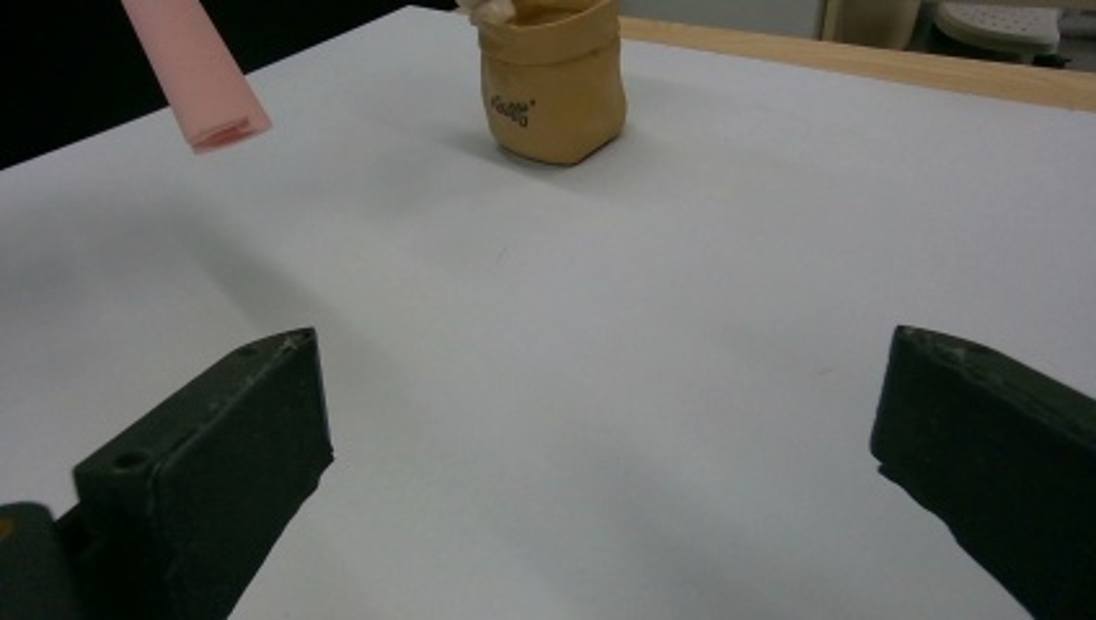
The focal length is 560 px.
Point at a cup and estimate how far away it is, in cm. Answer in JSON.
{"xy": [554, 89], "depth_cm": 28.5}
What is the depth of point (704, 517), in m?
0.16
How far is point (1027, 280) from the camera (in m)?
0.20
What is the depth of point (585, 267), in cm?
25.2
